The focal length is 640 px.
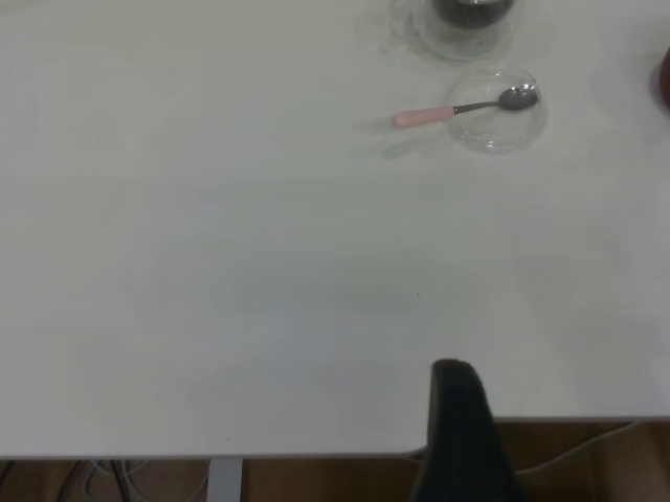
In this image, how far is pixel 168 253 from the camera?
0.517m

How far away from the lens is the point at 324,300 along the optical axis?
1.632 ft

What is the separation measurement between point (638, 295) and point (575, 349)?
6.8 centimetres

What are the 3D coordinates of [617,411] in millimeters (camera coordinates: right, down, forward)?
(194, 109, 458)

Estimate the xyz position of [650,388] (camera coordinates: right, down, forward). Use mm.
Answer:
(221, 94, 464)

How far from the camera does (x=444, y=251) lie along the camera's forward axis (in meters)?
0.513

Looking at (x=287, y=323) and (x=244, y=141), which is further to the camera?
(x=244, y=141)

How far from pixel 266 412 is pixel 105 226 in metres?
0.207

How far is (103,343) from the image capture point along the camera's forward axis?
0.488m

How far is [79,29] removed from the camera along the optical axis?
2.033 ft

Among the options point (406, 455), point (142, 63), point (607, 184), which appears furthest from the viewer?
point (142, 63)

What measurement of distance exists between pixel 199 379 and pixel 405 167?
0.242 metres

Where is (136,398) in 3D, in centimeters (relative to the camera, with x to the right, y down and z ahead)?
(-15.0, 10.3, 47.0)

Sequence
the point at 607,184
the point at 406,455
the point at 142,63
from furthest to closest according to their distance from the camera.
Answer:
the point at 142,63 > the point at 607,184 > the point at 406,455

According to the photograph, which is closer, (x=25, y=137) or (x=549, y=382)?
(x=549, y=382)

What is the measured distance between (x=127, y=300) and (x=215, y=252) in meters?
0.077

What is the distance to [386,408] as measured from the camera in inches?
18.22

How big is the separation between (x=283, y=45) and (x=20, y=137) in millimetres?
248

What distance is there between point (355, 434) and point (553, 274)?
7.77 inches

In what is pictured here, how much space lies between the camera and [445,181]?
1.771 ft

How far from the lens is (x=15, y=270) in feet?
1.690

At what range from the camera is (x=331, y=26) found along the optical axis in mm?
614

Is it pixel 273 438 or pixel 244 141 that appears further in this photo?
pixel 244 141
